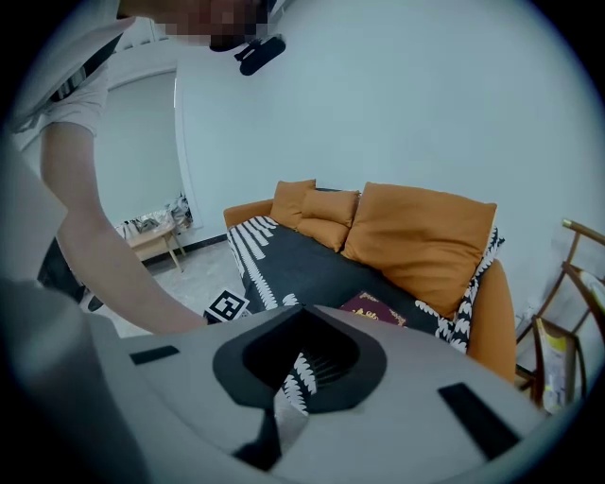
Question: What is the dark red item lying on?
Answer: It is lying on the dark cover spread over the sofa.

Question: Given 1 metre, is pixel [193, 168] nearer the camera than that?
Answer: No.

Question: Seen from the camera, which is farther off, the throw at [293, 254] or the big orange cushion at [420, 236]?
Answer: The throw.

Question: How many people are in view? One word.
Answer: One

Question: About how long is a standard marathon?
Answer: About 42 kilometres

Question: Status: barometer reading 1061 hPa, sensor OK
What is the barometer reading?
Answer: 1061 hPa

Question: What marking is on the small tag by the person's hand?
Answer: It has a black and white square marker pattern.

